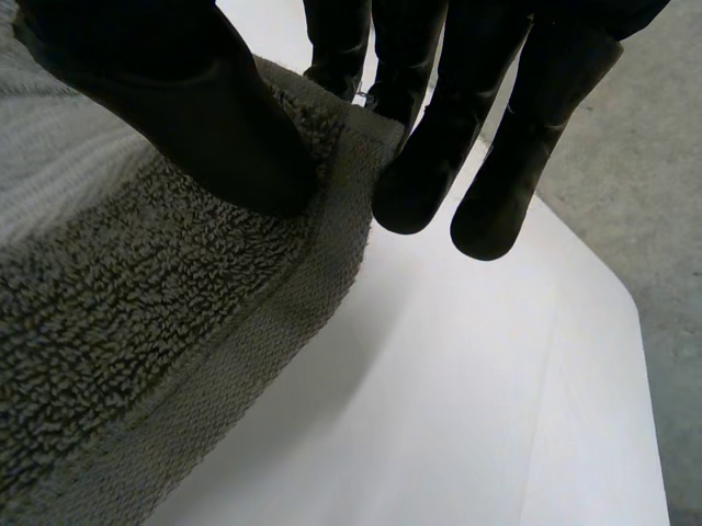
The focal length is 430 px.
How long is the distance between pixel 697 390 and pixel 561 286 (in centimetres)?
29.7

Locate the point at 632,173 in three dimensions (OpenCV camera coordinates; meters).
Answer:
(0.348, -0.105, 0.523)

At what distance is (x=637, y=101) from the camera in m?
0.494

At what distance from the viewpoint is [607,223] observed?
1.827 ft

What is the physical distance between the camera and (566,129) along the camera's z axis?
1.770 ft

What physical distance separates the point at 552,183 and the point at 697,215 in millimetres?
164

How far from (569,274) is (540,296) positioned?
0.288 ft

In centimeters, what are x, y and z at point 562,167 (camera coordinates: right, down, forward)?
(27.9, -12.0, 55.7)

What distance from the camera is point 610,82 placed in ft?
1.641

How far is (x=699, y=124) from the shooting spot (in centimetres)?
47.6

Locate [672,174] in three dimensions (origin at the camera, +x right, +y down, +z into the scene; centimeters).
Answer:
(38.4, -10.0, 50.4)

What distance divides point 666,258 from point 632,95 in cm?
20.6

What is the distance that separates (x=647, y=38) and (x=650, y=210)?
0.646 ft

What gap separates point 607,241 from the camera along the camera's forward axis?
564 mm

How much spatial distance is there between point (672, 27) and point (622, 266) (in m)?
0.279

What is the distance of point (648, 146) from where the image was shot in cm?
50.5

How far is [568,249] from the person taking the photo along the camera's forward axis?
1.747 ft

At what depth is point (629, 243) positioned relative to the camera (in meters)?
0.553
